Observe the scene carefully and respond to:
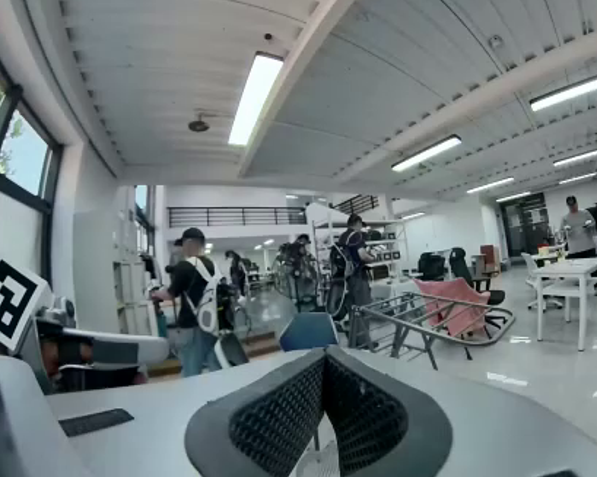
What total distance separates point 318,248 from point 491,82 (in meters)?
3.531

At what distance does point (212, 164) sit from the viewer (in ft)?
10.868

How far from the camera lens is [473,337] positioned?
6.477 feet

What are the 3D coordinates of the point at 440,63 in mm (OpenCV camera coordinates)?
(1271, -1678, 1485)

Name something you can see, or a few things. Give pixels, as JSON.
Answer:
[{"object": "rack", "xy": [441, 320]}]

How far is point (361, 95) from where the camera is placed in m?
2.061

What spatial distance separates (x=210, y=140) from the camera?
2722mm

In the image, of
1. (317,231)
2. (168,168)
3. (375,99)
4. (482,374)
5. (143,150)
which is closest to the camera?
(482,374)

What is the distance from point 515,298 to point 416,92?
12.566 ft

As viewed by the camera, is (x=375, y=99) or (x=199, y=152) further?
(x=199, y=152)

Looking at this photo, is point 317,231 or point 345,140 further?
point 317,231

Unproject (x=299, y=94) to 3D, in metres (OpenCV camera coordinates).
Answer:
(-0.017, -1.479, 2.032)

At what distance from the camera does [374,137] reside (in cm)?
296.6

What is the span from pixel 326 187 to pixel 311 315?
3.201 m

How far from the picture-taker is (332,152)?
337.4 centimetres

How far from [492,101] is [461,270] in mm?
2138

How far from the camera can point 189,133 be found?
2.479 meters

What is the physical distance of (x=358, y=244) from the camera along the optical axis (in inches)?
97.00
